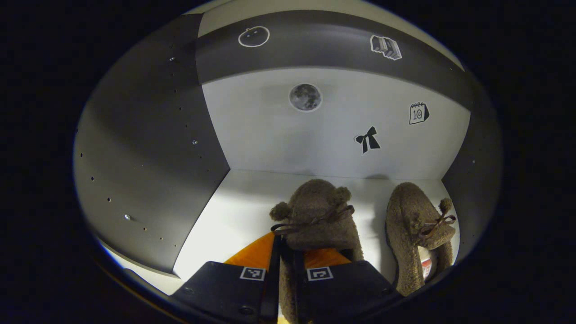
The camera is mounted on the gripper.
What's the range from the camera to the point at (249, 90)? In mm, please. A rough figure will do. Write numbers in words.
Answer:
one hundred sixty-nine millimetres
Depth check: which is nearer the camera, the point at (192, 171) or the point at (240, 214)?
Answer:
the point at (192, 171)
How far does the point at (230, 91) lie from the point of view of this shot? In mm, please. A rough figure will do. Write numbers in words.
Answer:
one hundred seventy-two millimetres
Which of the two, the point at (227, 127) or the point at (345, 106), is further from the camera?
Answer:
the point at (227, 127)
Depth reading at the point at (361, 146)? In mm, please. A rough figure will do. Write numbers in words.
Answer:
two hundred three millimetres
Distance between the point at (240, 214) and the point at (227, 127) please
In mm, please. A rough figure will do. Write numbers in words.
Answer:
one hundred sixty-four millimetres
